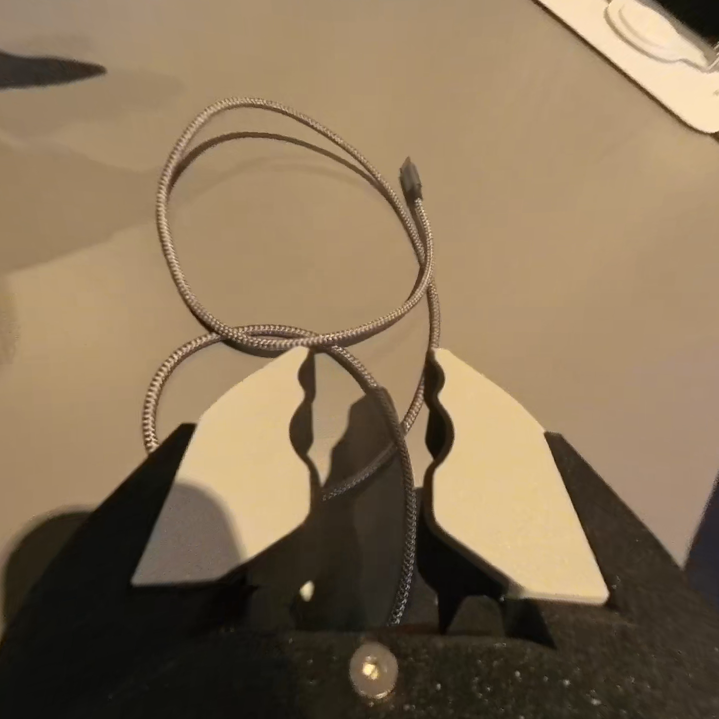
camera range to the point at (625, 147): 31.6 cm.
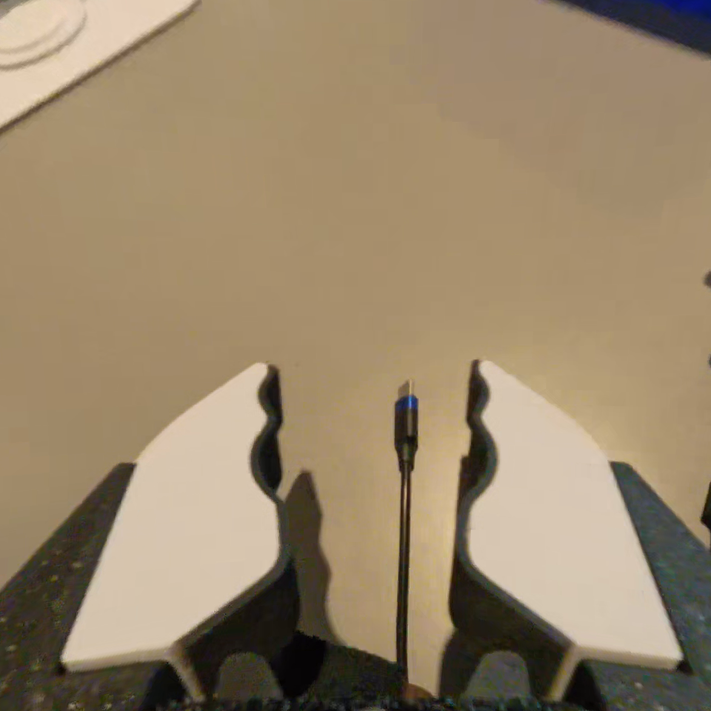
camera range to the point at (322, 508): 17.7 cm.
